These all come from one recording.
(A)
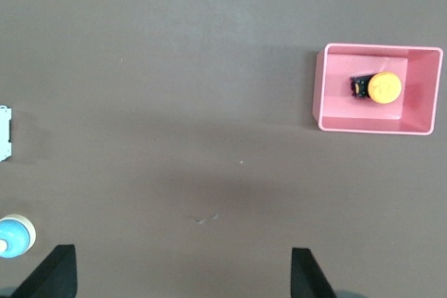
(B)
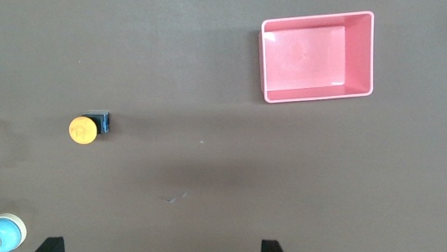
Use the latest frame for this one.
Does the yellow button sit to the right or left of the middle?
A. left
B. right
A.
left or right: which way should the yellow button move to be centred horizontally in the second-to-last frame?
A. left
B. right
A.
